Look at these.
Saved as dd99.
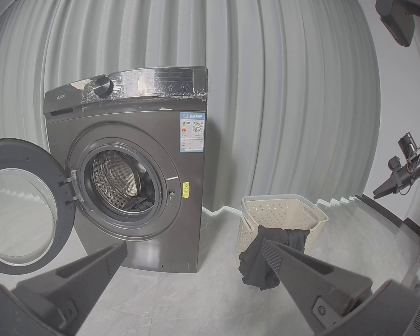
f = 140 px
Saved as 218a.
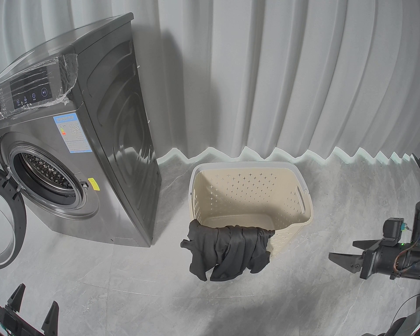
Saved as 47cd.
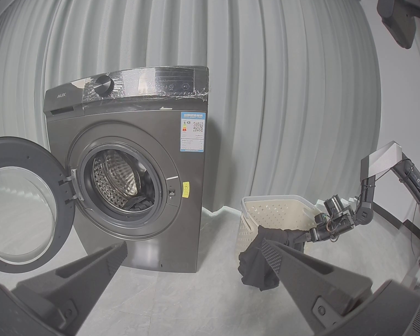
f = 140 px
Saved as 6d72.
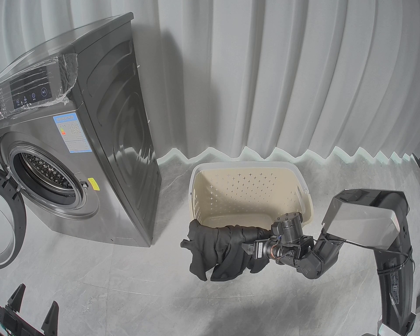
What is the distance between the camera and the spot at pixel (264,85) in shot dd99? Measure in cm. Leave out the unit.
91.9
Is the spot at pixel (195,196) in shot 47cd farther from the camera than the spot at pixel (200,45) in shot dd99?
No.
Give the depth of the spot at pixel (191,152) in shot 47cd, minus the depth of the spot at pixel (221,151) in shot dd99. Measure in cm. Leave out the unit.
-55.7
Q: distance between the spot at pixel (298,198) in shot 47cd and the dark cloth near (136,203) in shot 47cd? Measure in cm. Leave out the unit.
85.0
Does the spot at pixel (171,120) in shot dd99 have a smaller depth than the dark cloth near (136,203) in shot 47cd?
Yes.
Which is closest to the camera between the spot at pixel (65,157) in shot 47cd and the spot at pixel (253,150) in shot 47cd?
spot at pixel (65,157) in shot 47cd
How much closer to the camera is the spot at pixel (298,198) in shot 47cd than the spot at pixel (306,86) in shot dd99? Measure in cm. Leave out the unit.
16.1
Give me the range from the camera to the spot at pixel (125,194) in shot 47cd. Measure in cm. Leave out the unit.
67.7
